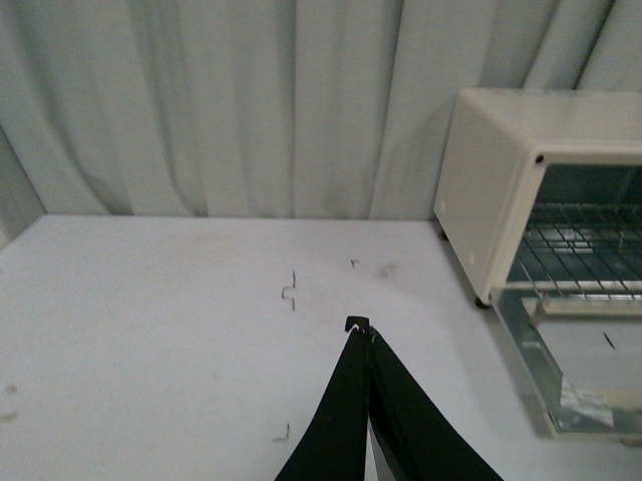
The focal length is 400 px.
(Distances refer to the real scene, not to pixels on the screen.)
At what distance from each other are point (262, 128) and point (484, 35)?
288mm

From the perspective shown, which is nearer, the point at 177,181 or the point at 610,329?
the point at 610,329

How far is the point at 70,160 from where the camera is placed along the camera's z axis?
55.5 cm

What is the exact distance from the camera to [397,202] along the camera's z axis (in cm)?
59.4

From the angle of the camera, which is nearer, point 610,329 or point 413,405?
point 413,405

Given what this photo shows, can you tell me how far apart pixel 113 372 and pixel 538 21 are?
1.973ft

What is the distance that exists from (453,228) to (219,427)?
356mm

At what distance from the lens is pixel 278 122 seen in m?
0.521

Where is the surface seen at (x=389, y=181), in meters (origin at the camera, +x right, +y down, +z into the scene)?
(0.098, -0.092, 0.571)

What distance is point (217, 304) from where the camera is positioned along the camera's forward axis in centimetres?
46.5

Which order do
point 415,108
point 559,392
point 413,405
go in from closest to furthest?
point 413,405, point 559,392, point 415,108

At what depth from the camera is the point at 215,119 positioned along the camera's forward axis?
1.677 ft

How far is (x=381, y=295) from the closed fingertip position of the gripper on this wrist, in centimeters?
39.1

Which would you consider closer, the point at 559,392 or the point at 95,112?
the point at 559,392

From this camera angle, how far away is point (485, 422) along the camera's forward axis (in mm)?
345

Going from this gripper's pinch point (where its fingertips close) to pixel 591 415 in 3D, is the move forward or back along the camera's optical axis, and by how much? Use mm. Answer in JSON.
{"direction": "forward", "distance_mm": 198}

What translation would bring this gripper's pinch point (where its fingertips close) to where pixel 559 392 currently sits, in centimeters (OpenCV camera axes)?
(18.1, 9.5, 21.5)

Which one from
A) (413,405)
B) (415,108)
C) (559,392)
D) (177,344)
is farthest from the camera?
(415,108)

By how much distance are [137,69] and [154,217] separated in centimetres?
22.0

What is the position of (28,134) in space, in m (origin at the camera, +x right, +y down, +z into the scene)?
(-0.389, -0.148, 0.527)

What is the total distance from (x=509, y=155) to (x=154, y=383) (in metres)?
0.394

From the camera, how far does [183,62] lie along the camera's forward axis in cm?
47.9

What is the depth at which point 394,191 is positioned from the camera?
0.582 meters

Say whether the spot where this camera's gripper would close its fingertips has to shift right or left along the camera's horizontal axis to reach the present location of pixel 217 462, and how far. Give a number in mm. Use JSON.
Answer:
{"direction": "left", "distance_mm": 91}

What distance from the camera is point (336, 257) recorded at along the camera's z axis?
0.543 meters

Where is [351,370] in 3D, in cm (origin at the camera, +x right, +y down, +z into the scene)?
(0.6, 2.5, 8.1)

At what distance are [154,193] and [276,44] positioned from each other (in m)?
0.272
